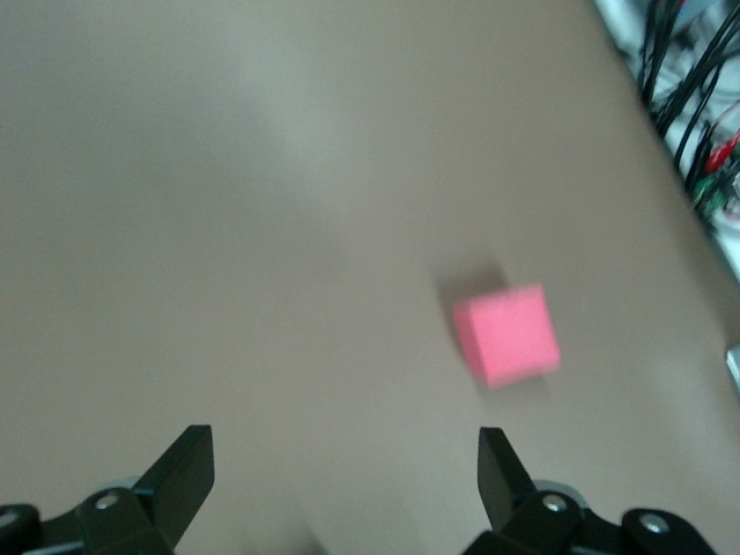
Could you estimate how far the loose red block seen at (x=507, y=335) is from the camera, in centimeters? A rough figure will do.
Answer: Approximately 34 cm
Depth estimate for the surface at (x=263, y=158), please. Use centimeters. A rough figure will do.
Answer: Approximately 40 cm
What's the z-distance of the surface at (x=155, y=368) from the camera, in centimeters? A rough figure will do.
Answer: Approximately 38 cm
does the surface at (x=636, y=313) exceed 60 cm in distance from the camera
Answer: No
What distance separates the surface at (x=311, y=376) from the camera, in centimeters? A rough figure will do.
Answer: Approximately 39 cm
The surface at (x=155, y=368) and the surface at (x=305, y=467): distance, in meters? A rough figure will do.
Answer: Approximately 0.16 m
